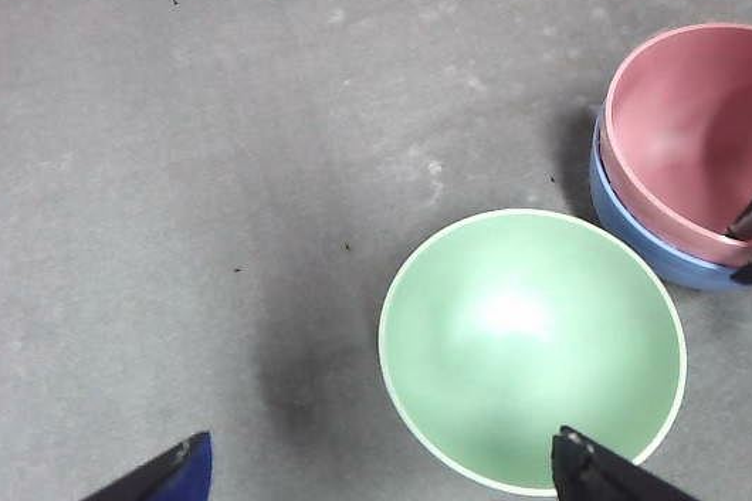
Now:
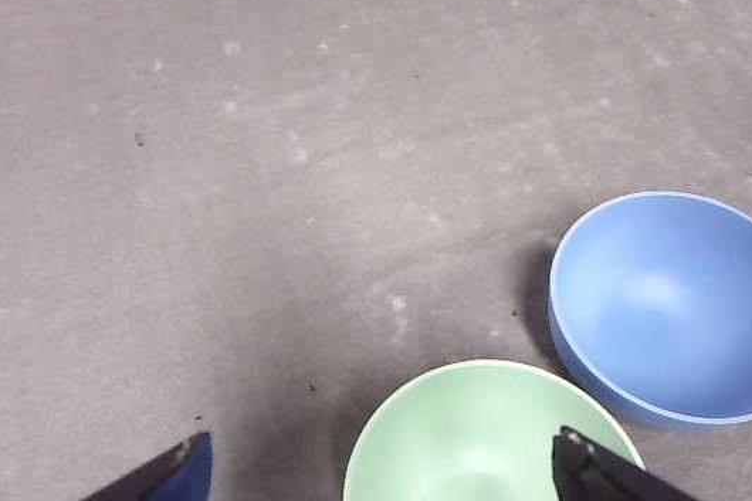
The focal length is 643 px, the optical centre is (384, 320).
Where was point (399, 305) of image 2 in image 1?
[435, 169]
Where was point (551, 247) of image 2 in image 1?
[594, 112]
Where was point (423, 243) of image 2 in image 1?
[462, 107]
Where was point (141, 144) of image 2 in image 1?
[175, 2]
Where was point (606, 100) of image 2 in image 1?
out of view
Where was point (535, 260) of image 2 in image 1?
[577, 126]
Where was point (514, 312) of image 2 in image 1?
[552, 178]
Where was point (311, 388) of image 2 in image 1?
[346, 246]
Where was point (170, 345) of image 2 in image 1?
[209, 201]
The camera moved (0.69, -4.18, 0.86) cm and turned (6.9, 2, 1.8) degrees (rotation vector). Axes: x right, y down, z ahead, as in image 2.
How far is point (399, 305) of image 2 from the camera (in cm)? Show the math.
Same point in image 1: (435, 169)
Lens distortion: small
With the camera's turn undone = (435, 169) rotated by (-6.9, -2, -1.8) degrees = (408, 248)
Shift in y = 248 - 305 = -57 px
Pixels from centre = 248 - 320 = -72 px
Depth = (focal length × move down - pixels from centre × move ahead) / shift = (643 × (-4.18) - (-72) × 0.86) / (-57) = (-2687.74 - (-61.92)) / (-57) = -2625.82 / (-57) = 46.1 cm
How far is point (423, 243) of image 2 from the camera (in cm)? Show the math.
Same point in image 1: (462, 107)
Lens distortion: small
With the camera's turn undone = (462, 107) rotated by (-6.9, -2, -1.8) degrees = (432, 189)
Shift in y = 189 - 243 = -54 px
Pixels from centre = 189 - 320 = -131 px
Depth = (focal length × move down - pixels from centre × move ahead) / shift = (643 × (-4.18) - (-131) × 0.86) / (-54) = (-2687.74 - (-112.66)) / (-54) = -2575.08 / (-54) = 47.7 cm
